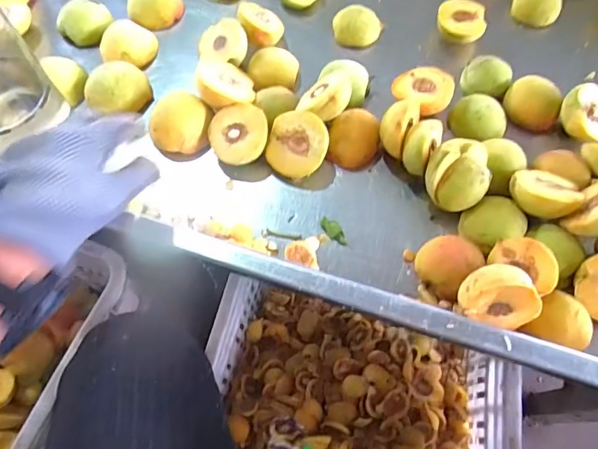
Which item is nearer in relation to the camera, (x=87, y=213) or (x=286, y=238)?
(x=87, y=213)

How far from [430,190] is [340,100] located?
0.12 meters

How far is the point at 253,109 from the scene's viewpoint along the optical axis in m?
0.46

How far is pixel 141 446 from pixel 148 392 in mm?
42

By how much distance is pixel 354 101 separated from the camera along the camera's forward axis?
1.673 feet

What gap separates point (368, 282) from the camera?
43.6cm

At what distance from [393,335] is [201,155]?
34.6 cm

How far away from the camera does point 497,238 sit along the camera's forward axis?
415 millimetres

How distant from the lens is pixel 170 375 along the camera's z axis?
428 millimetres

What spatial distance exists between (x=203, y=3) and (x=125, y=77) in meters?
0.17

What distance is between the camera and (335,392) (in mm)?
582

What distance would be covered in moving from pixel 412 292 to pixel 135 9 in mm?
453

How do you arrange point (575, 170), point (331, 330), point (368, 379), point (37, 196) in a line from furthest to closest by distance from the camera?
point (331, 330)
point (368, 379)
point (575, 170)
point (37, 196)

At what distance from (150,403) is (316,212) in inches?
8.96

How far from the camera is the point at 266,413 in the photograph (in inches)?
22.94

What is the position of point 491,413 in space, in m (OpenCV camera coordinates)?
(0.216, 0.212, 0.526)

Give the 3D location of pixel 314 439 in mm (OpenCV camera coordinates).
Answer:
(18, 249, 547)

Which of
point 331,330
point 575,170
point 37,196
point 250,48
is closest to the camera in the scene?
point 37,196

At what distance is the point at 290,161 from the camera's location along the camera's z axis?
0.46 metres

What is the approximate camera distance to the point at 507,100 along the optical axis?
50.4cm

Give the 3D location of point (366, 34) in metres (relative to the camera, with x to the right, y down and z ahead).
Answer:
(0.079, -0.223, 0.548)

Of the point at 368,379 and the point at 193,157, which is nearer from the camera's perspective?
the point at 193,157
